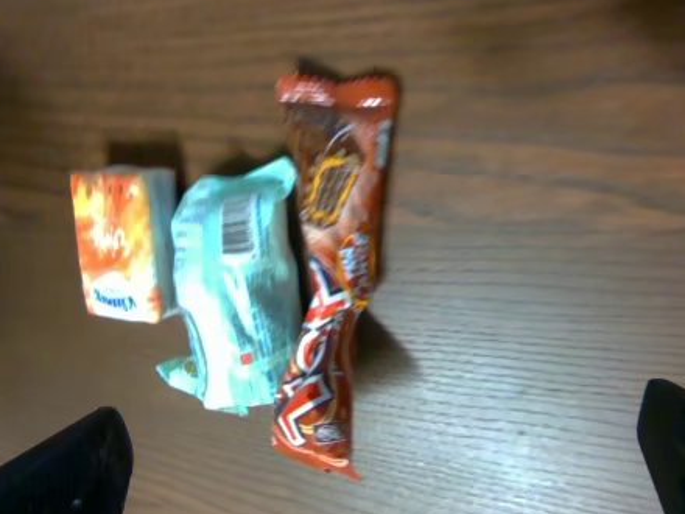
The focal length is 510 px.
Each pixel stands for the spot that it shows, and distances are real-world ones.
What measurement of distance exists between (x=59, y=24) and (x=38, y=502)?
28.1 centimetres

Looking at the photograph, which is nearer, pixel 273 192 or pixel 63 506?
pixel 63 506

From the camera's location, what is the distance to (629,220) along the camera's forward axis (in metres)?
0.184

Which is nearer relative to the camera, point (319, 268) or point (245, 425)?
point (319, 268)

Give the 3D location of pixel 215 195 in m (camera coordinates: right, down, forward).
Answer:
(-0.055, -0.027, 0.223)

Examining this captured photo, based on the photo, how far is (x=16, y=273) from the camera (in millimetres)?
334

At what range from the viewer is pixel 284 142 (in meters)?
0.237

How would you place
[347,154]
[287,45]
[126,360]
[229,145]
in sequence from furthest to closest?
[126,360]
[229,145]
[287,45]
[347,154]

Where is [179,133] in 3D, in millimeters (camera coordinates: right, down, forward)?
(-82, -63, 260)

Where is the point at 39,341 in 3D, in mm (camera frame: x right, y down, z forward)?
(-197, 55, 339)

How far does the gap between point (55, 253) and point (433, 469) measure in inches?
9.96

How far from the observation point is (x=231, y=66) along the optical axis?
24.0 centimetres

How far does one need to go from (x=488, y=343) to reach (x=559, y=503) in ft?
0.258

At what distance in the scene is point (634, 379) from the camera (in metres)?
0.195

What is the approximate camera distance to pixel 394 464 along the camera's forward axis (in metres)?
0.248

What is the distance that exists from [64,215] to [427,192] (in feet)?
0.722

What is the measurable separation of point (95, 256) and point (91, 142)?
70mm

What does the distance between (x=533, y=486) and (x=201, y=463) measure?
0.187 m

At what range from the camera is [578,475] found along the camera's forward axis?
212mm

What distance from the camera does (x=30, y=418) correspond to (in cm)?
36.0

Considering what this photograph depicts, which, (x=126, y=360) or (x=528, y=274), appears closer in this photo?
(x=528, y=274)

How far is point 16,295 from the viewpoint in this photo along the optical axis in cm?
33.8

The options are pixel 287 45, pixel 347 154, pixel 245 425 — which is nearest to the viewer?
pixel 347 154
